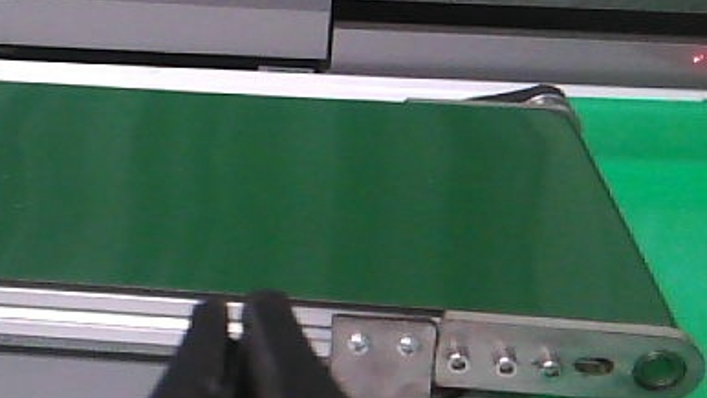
Quick sanity check: is the belt near (112, 186) closer than 14 centimeters to the end effector tips?
Answer:
no
